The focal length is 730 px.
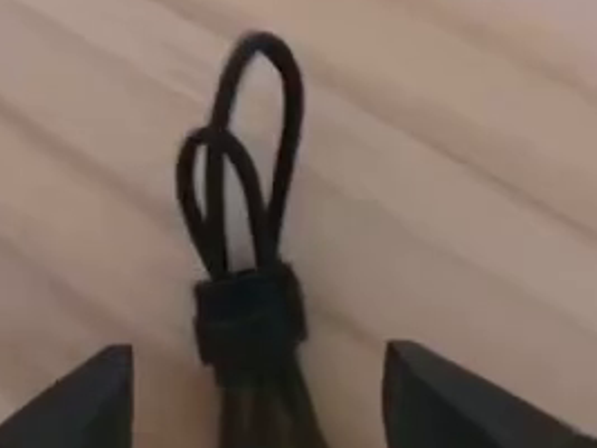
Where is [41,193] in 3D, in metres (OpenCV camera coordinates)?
(-0.055, -0.007, 0.150)

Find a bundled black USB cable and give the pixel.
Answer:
[242,267]

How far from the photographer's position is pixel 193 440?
14.4 cm

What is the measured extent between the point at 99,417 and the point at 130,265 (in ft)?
0.249

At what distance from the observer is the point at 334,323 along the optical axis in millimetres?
147

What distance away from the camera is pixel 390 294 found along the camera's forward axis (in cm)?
14.7

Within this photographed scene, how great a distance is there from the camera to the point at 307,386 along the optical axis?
0.145 metres

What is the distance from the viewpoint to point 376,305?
5.79 inches

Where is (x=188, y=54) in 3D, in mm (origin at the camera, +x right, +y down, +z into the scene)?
(-23, -36, 153)

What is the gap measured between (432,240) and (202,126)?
0.052 m

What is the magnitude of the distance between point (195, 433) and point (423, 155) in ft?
0.237

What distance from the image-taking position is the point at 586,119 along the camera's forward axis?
0.495ft

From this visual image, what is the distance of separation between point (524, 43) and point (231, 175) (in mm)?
64

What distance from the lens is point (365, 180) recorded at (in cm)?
15.0

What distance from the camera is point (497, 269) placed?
0.485ft
